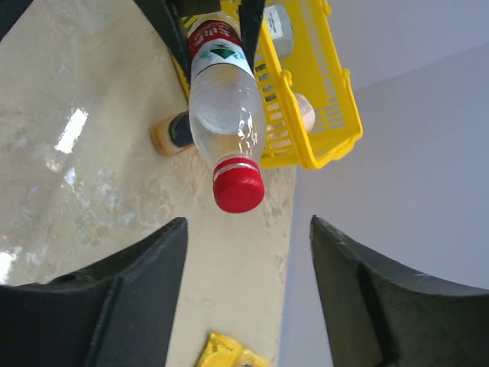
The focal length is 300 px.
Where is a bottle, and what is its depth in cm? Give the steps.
Pixel: (226, 115)
Endpoints: (189, 119), (262, 106)
Span in pixels = sqrt((262 - 189)^2 + (119 - 106)^2) = 74 px
True span: about 5.3 cm
Distance = focal length * true span / span in pixels = 300 * 5.3 / 74 = 21.5 cm
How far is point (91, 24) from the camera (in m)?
0.479
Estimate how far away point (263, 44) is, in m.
0.446
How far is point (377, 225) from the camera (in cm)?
70.9
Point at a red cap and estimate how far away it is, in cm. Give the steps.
Pixel: (238, 187)
Endpoints: (231, 158), (244, 211)
Span in pixels = sqrt((244 - 231)^2 + (211 - 158)^2) = 55 px
True span: about 3.5 cm
Distance = focal length * true span / span in pixels = 300 * 3.5 / 55 = 19.1 cm
